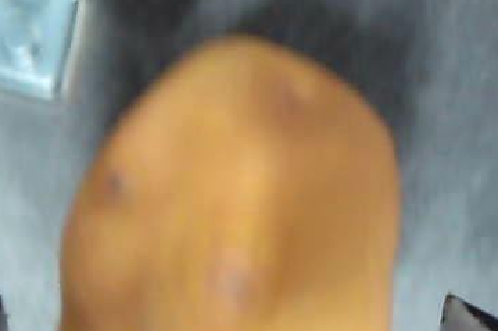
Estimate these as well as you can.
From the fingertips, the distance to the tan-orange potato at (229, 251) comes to 4 cm.
